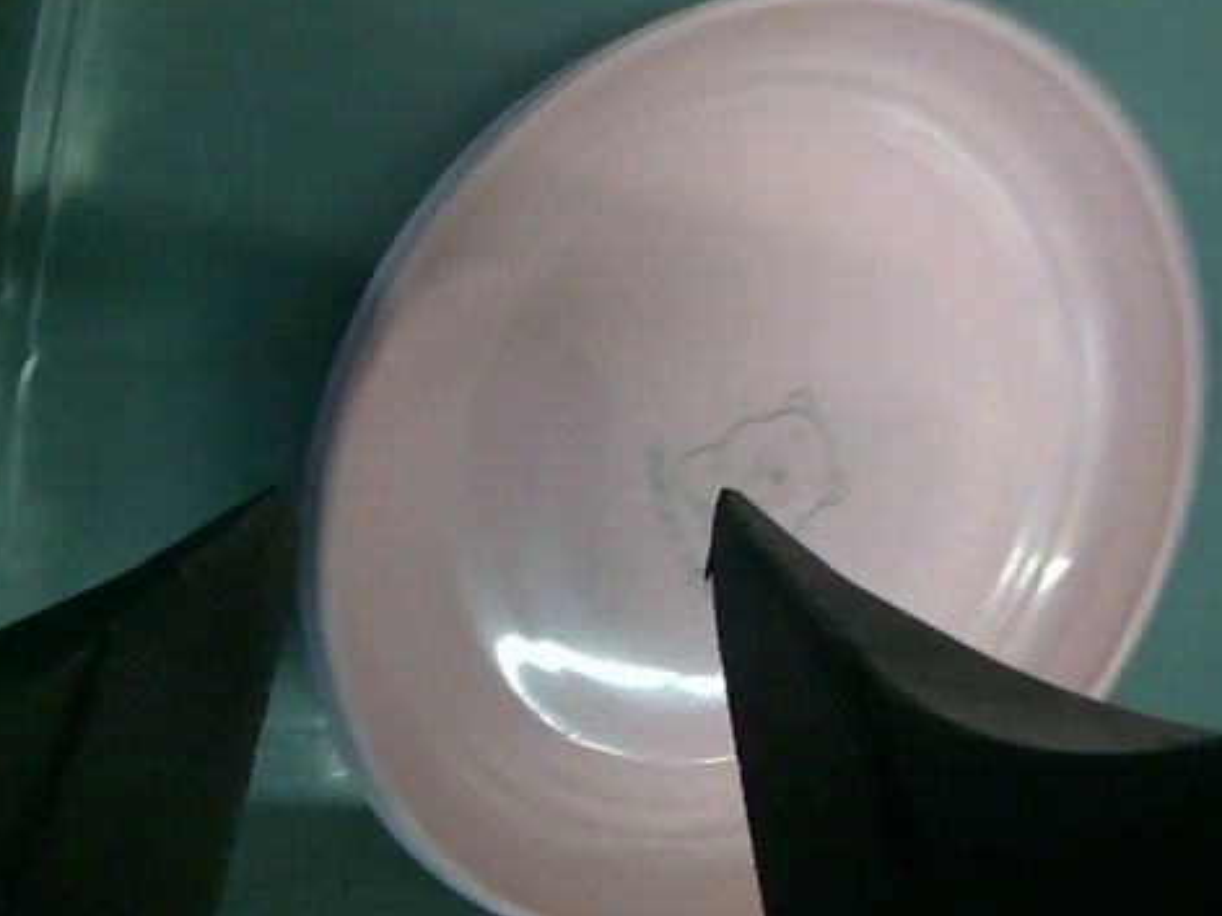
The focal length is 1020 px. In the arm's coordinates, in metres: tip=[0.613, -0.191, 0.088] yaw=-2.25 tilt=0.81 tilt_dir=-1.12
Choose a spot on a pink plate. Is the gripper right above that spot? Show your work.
Pink plate: at (831, 253)
Spot straight below the gripper: (420, 449)
Gap right in the picture ~ 0.088 m
Gap up in the picture ~ 0.035 m
Picture right, in the arm's axes = (cos(yaw), sin(yaw)) = (cos(-2.25), sin(-2.25)) = (-0.628, -0.778)
Picture up, in the arm's axes = (-sin(yaw), cos(yaw)) = (0.778, -0.628)
Move = gap right * picture right + gap up * picture up = 0.088 * (-0.628, -0.778) + 0.035 * (0.778, -0.628) = (-0.028, -0.090) m
New position = tip + move = (0.613, -0.191) + (-0.028, -0.090) = (0.585, -0.281) m
Distance to move = sqrt((-0.028)**2 + (-0.090)**2) = 0.094 m
Lined up (within 0.02 m)? 0.094 >= 0.02, so no
